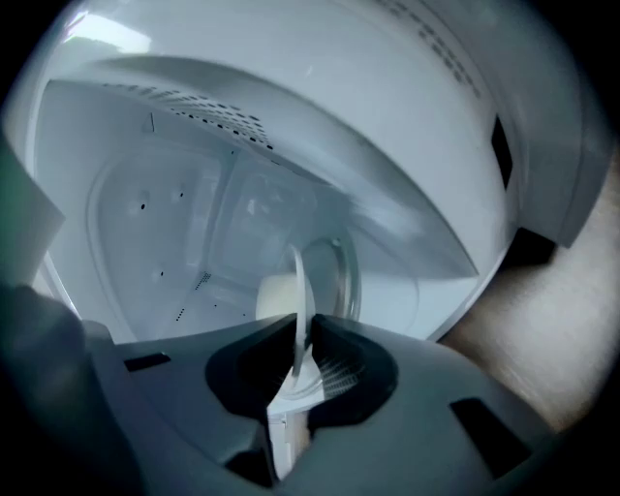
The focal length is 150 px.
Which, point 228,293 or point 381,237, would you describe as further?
point 228,293

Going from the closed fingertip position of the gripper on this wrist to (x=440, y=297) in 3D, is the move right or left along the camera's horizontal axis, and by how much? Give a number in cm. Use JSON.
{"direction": "right", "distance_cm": 7.0}

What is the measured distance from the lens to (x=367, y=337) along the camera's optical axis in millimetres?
65

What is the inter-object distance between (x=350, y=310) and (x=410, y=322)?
0.154 feet

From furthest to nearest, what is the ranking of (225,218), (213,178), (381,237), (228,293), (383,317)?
(228,293), (225,218), (213,178), (381,237), (383,317)

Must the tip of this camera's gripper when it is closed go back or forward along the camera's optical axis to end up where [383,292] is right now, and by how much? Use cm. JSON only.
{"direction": "back", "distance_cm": 1.9}

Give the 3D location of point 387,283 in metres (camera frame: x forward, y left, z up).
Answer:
(0.088, -0.051, -0.025)

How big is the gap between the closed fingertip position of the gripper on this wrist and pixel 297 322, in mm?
12

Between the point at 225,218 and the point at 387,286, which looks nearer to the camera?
the point at 387,286

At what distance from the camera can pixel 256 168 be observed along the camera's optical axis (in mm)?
229

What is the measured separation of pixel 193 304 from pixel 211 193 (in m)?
0.215

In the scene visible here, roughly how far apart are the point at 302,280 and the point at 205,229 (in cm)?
24.4

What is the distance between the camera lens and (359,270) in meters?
0.115

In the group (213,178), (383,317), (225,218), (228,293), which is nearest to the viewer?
(383,317)

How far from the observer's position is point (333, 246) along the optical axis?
16.1 cm

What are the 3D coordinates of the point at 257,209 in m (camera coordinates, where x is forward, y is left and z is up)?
(0.268, 0.099, 0.068)

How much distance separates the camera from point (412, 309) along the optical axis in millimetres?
66

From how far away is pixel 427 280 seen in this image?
0.063 meters

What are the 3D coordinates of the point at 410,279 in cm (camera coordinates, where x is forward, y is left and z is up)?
(7.3, -5.8, -2.0)

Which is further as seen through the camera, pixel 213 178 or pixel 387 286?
pixel 213 178

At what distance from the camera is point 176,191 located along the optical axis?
142 mm

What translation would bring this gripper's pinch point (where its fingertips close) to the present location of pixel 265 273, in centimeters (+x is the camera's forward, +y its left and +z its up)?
(23.1, 9.6, -1.5)

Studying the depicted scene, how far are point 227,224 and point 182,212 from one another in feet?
0.320

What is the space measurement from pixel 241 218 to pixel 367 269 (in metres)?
0.251

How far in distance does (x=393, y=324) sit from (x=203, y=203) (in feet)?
0.954

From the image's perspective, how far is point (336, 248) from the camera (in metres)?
0.155

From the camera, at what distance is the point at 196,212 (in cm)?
20.5
